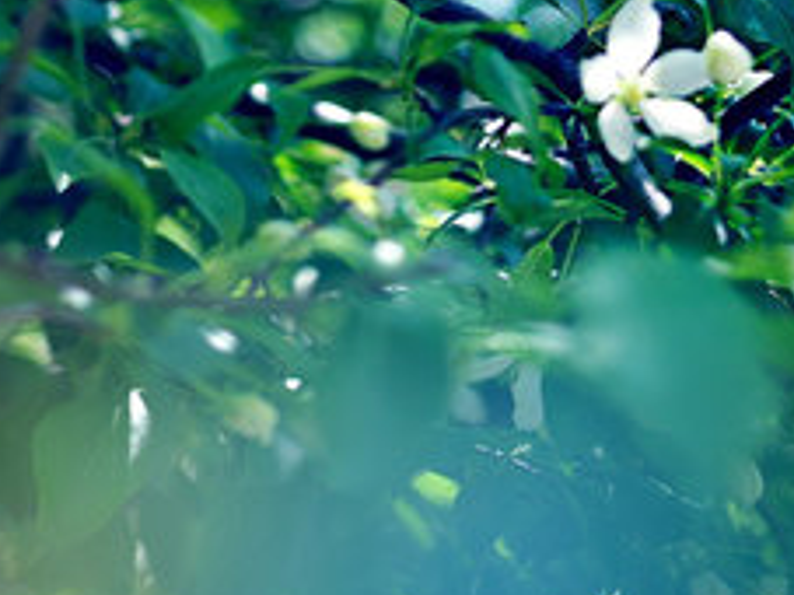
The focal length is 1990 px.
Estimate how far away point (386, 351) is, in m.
0.357
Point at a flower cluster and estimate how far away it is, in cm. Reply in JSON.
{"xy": [659, 78], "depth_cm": 52.9}
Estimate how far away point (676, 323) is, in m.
0.318
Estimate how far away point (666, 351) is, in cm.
31.6
